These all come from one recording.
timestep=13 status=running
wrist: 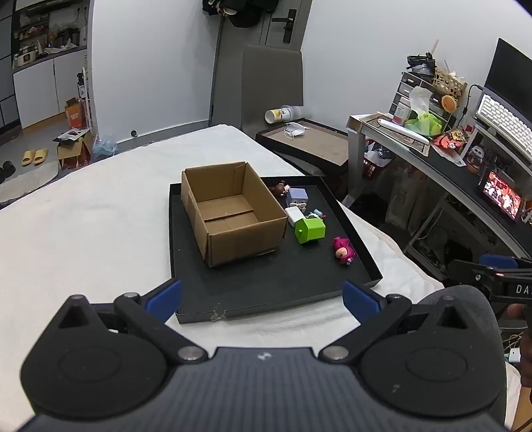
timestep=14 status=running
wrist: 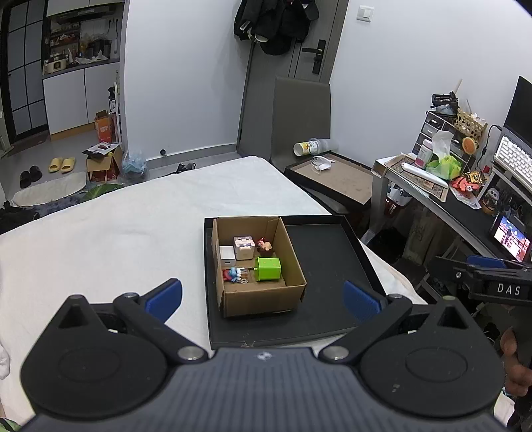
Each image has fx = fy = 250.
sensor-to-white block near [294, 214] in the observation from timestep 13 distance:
0.582 m
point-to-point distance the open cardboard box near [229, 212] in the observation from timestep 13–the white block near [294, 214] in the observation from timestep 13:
0.151 m
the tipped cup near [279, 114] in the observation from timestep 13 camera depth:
1.044 m
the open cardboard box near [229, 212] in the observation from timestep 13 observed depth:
0.564 m
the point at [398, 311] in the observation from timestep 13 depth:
0.076 m
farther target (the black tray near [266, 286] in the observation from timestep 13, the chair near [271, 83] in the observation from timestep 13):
the chair
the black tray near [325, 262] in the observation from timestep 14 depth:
0.624 m
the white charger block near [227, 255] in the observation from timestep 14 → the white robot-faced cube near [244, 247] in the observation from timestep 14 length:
0.044 m
